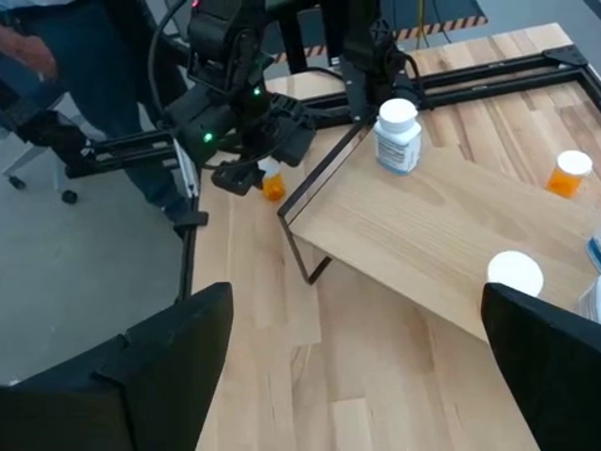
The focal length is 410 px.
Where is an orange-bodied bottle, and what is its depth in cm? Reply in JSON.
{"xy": [274, 192], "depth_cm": 69.0}
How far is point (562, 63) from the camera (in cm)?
75.0
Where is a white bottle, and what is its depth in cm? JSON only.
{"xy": [397, 129], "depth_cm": 44.8}
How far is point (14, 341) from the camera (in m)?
1.604
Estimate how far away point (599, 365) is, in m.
0.067
